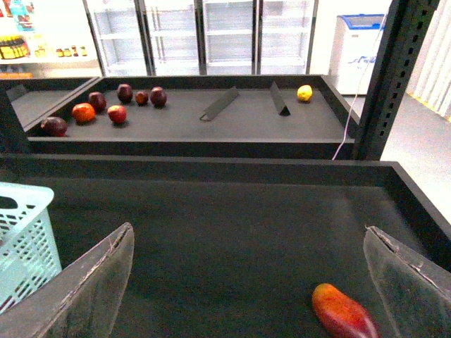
Does the orange-red fruit at 343,317 sit on the left-hand side of the gripper in this picture? (Y/N)
N.
Estimate depth: the orange-red fruit at 343,317. Answer in mm.
427 mm.
